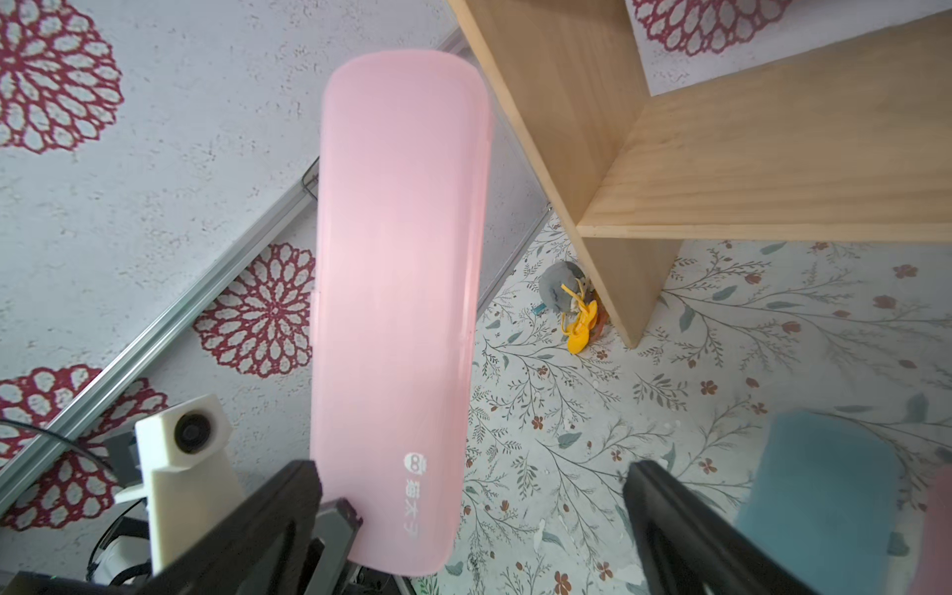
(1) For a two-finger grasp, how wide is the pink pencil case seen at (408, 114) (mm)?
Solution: 75 mm
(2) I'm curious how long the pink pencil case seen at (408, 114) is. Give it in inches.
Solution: 8.8 in
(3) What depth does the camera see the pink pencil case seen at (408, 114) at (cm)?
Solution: 13.6 cm
